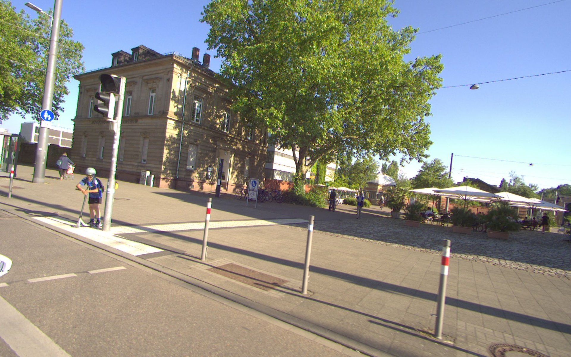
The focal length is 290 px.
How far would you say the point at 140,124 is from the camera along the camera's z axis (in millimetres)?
24373

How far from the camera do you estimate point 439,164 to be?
44.7 meters

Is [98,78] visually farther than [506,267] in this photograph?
No

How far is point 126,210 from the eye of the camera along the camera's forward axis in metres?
10.6

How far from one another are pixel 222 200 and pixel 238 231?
35.5 feet

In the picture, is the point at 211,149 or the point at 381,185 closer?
the point at 211,149

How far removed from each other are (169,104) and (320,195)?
1550cm

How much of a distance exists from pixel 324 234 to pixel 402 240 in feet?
10.1

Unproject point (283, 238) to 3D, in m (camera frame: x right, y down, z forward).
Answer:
(-0.10, 1.48, 8.76)

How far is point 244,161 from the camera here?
3032 centimetres

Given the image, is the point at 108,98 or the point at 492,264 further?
the point at 492,264

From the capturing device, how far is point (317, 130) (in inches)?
771

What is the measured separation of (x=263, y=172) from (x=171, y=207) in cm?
2049

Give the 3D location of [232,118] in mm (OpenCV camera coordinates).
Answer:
(-5239, -6351, 28473)

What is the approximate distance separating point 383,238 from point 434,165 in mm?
38548

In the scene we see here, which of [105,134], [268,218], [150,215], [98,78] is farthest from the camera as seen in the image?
[105,134]

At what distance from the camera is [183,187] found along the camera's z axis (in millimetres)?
24165

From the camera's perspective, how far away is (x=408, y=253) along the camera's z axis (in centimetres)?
836

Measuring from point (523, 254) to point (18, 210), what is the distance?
15849 mm

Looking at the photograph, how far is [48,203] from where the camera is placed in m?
10.2

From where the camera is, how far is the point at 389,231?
45.8 feet

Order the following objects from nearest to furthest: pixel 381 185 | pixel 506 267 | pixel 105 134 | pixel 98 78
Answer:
pixel 98 78
pixel 506 267
pixel 105 134
pixel 381 185

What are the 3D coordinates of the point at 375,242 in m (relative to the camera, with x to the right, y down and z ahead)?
(2.93, 1.78, 9.73)
